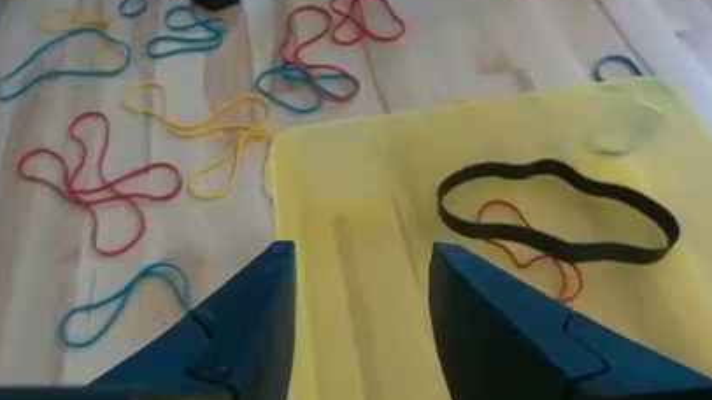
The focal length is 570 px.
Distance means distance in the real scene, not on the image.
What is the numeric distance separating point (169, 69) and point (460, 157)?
0.269m

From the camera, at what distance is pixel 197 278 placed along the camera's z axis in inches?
14.59

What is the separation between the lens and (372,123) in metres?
0.356

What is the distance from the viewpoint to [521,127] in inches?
14.91

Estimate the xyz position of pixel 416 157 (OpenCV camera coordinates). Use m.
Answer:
(0.040, -0.029, 0.384)

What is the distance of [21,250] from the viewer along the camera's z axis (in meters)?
0.389

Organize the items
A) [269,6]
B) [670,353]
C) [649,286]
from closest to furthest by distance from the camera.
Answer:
[670,353]
[649,286]
[269,6]

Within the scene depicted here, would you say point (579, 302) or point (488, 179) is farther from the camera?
point (488, 179)

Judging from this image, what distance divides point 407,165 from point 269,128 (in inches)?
4.73

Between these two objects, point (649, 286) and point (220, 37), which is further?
point (220, 37)

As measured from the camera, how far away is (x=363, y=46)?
493 millimetres

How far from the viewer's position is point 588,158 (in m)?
0.408

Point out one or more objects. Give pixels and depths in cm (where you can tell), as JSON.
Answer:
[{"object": "bin", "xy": [707, 320], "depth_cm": 34.0}, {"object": "black band", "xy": [558, 206]}]

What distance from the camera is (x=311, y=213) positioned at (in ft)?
1.293

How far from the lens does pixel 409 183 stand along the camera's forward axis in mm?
399

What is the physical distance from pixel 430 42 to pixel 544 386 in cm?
45.3

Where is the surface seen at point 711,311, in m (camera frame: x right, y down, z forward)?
(0.203, 0.064, 0.342)

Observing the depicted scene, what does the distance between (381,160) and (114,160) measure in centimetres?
21.1
